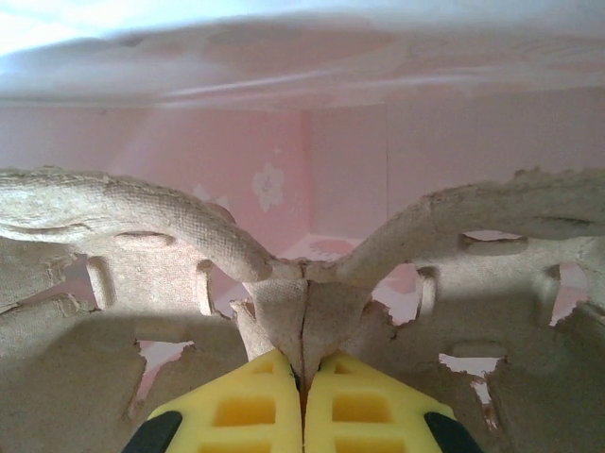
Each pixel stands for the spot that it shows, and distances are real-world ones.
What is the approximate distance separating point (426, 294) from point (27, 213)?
3.61 inches

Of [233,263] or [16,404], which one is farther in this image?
[16,404]

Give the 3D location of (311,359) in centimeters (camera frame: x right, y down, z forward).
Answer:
(0.2, 2.8, 8.2)

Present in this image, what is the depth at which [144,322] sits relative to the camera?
112 mm

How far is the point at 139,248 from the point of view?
0.09m

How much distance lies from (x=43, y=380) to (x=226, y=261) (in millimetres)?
78

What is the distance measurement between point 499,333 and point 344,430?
61mm

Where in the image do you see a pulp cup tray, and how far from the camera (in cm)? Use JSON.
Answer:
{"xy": [312, 274], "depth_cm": 7.9}

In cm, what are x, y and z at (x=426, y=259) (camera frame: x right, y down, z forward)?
(2.9, 0.7, 8.8)

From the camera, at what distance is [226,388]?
71 mm

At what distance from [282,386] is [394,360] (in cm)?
4.1

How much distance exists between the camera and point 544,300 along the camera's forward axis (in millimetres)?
91

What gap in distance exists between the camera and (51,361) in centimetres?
11.0

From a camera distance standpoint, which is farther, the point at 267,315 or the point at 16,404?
the point at 16,404

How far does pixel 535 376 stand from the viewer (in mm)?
101

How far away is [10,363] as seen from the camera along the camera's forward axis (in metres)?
0.10

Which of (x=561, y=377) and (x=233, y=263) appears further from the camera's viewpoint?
(x=561, y=377)

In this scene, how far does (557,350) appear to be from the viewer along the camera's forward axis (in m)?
0.10
